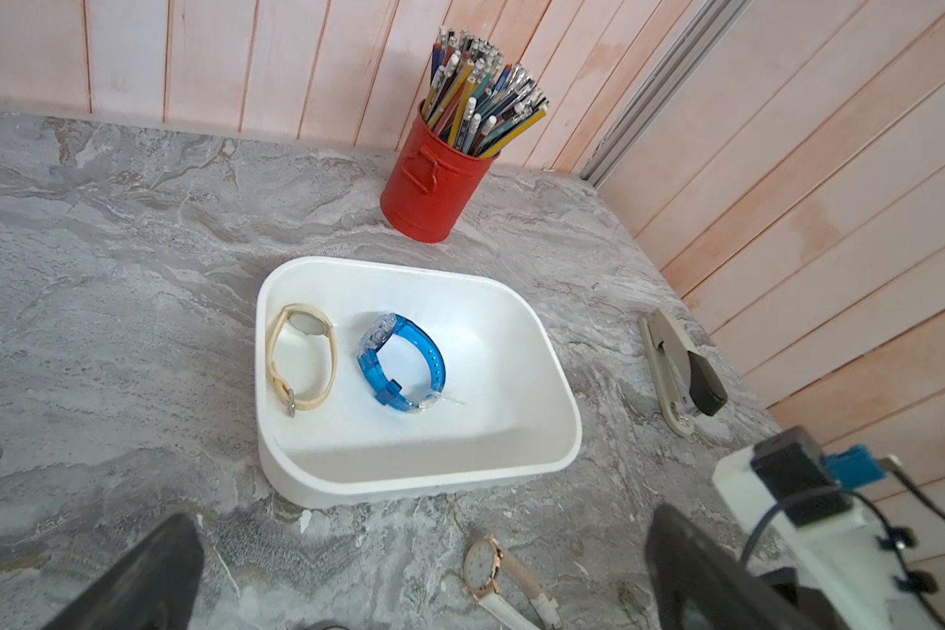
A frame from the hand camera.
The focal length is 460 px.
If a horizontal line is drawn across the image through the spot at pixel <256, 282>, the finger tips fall below it.
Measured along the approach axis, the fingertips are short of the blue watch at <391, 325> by 9.6 in.
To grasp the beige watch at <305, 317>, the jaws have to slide left.
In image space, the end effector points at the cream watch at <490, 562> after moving down.
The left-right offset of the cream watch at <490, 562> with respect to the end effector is 1.8 in right.
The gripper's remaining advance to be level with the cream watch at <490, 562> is 4.9 in.
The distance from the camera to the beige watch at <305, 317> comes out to 13.9 in.
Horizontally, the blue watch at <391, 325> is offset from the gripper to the left.
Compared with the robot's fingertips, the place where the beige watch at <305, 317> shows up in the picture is higher.
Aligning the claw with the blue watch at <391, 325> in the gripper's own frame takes 1.0 in left and 4.4 in down.
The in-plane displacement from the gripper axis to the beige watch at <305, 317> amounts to 3.6 in left and 4.0 in down.
